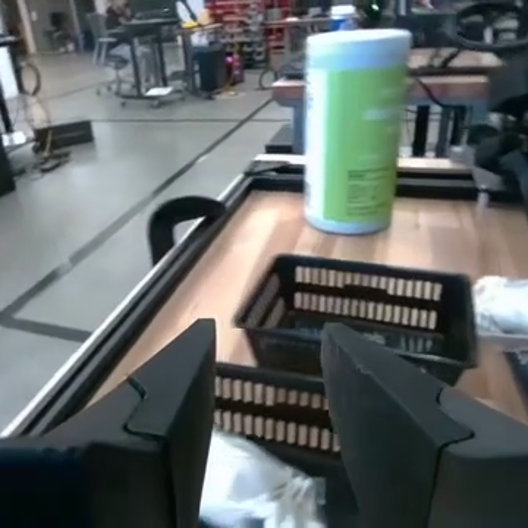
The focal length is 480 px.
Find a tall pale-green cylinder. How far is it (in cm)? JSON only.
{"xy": [358, 59], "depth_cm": 48.1}
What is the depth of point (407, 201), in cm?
65.0
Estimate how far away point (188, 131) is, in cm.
473.2
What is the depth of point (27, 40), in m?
4.835
